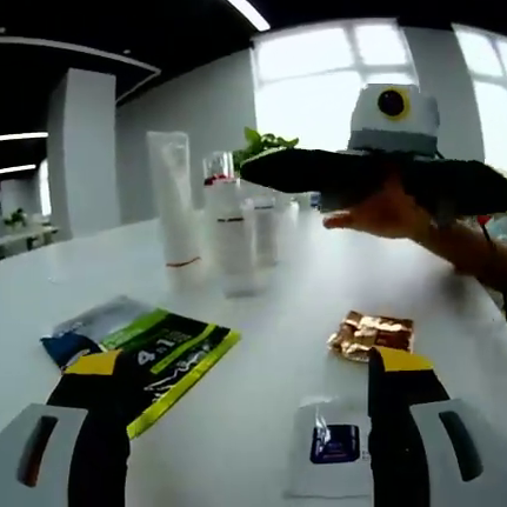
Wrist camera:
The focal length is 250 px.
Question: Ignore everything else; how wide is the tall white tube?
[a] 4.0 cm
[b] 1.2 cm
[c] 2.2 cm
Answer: a

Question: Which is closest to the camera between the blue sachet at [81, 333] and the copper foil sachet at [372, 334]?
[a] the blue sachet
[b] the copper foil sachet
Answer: b

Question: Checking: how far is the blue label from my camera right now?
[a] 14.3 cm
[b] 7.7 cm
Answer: b

